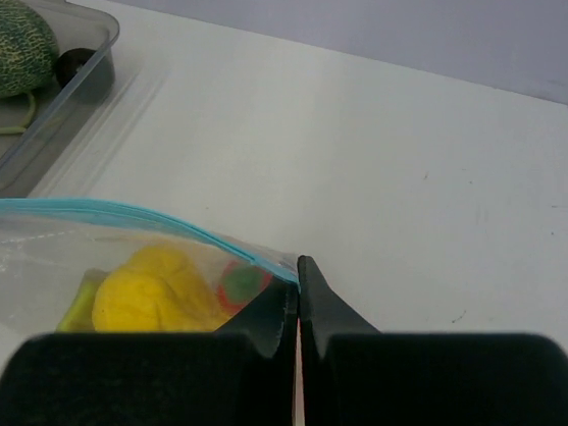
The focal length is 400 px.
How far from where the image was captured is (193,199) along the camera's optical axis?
47.3 centimetres

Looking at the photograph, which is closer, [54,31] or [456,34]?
[54,31]

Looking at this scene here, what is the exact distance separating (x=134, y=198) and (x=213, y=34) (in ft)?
1.073

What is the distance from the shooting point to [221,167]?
1.642ft

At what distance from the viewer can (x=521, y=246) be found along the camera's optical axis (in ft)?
1.520

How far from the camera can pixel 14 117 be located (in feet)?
1.705

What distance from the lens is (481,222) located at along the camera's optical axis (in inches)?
18.83

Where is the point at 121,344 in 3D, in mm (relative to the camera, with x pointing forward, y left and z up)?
(34, 14, -11)

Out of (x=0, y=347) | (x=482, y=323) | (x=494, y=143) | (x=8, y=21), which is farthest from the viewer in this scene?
(x=494, y=143)

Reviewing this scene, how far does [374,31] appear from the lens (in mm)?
594

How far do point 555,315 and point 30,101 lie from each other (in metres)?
0.684

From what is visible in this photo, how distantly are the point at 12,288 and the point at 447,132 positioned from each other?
56.1 cm

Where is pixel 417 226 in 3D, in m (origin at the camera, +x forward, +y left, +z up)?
(0.469, -0.159, -0.016)

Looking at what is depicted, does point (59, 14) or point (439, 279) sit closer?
point (439, 279)

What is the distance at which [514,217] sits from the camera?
48.5 centimetres

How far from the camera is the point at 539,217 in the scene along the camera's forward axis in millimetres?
487

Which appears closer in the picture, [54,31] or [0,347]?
[0,347]

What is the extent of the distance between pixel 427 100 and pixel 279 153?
0.824 feet

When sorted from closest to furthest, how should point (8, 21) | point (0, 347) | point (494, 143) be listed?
point (0, 347) < point (8, 21) < point (494, 143)

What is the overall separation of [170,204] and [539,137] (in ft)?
1.724

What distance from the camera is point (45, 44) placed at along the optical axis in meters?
0.490

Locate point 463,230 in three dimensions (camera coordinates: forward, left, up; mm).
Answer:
(470, -216, -22)

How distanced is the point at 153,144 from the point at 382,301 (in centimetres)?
33.9
